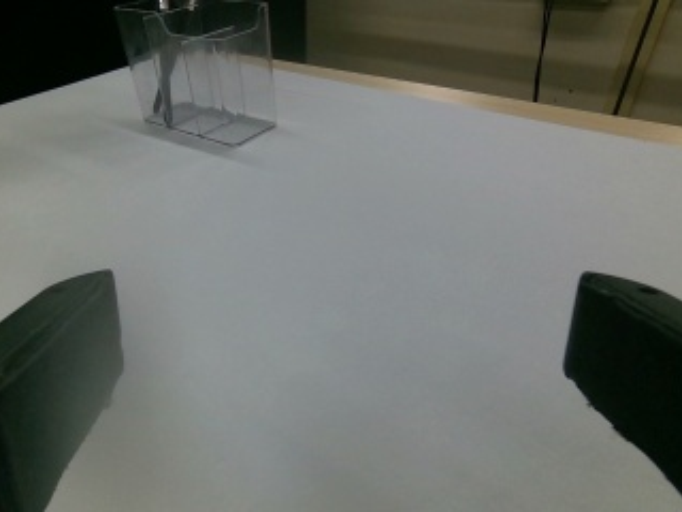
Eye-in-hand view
[request] What's the camera depth reading for the spot at pixel (x=469, y=180)?
[reply] around 32.7 cm
[request] Of the two, the spot at pixel (x=512, y=229) and the spot at pixel (x=574, y=161), which one is farther back?
[reply] the spot at pixel (x=574, y=161)
[request] Give me the range from the camera to the spot at pixel (x=252, y=101).
[reply] around 37.9 cm
[request] How far into the scene is the spot at pixel (x=497, y=116), counting from the camera?
[reply] around 41.6 cm
[request] how far apart the spot at pixel (x=252, y=101) and the spot at pixel (x=514, y=370)
[reply] around 29.1 cm
[request] The spot at pixel (x=137, y=318): less than 36 cm from camera? Answer yes or no.
[reply] yes
[request] is the camera less than 10 cm away from the spot at pixel (x=514, y=370)
Answer yes or no.
[reply] no
